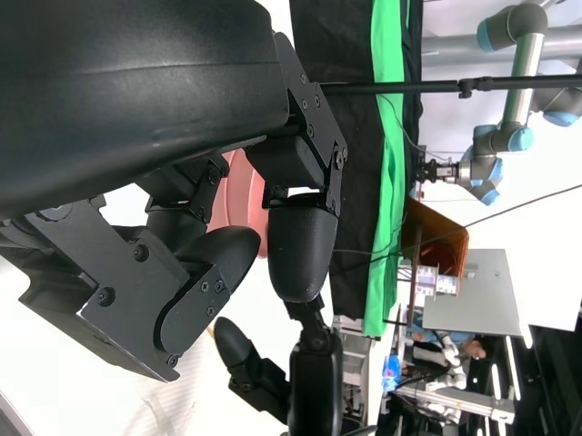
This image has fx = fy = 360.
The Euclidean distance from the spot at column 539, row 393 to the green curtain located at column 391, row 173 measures 463.9 centimeters.
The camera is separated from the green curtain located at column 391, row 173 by 95.0 centimeters.
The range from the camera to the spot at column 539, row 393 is 414.2 centimeters.
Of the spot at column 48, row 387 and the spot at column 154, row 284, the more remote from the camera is the spot at column 48, row 387.
